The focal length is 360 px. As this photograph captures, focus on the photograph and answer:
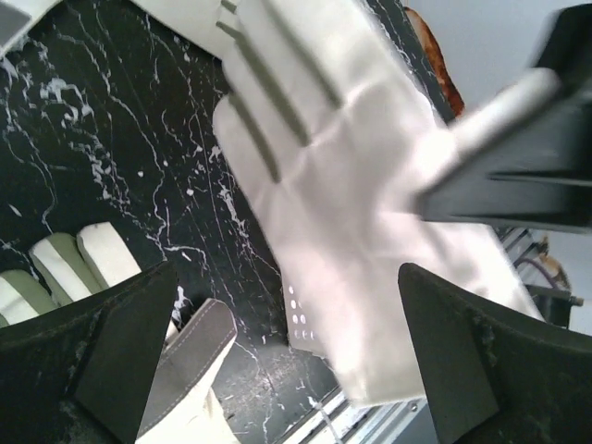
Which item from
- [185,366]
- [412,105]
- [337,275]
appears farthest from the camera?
[185,366]

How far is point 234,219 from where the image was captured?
380 mm

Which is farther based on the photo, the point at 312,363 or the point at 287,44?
the point at 312,363

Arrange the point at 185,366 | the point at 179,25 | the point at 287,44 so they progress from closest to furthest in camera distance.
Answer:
1. the point at 287,44
2. the point at 185,366
3. the point at 179,25

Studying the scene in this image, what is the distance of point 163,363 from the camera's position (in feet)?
0.996

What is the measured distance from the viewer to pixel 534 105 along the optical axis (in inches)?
6.45

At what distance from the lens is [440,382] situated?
10.9 cm

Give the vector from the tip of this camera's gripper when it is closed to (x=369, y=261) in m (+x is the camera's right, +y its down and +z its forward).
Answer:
(0.047, 0.002, 0.060)

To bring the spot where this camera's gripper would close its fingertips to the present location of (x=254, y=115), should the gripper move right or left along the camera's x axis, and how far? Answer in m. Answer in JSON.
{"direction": "left", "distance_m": 0.022}

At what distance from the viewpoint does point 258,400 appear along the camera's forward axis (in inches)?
13.84

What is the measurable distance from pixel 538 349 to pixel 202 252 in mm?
317

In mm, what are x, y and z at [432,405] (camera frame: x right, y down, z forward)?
(46, 58, 116)

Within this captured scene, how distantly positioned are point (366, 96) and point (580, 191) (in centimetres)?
11.1

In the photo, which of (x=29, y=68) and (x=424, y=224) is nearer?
(x=424, y=224)

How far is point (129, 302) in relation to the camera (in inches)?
4.19

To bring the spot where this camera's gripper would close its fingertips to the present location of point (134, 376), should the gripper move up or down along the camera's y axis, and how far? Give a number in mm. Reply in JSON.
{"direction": "down", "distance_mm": 28}

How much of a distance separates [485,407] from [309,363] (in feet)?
1.056

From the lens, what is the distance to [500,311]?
92 mm

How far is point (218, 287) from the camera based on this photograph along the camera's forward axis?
356 mm

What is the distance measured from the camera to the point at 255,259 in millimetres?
382

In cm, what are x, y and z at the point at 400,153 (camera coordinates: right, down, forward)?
(5.5, -3.6, 17.9)

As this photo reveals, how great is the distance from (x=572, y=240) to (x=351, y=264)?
0.612m

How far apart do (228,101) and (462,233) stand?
175mm

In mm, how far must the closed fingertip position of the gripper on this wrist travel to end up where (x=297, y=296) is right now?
97

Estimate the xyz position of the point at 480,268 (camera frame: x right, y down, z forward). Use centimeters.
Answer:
(9.7, 2.2, 18.2)

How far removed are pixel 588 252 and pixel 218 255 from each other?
63.4 centimetres

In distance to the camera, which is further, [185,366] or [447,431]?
[185,366]
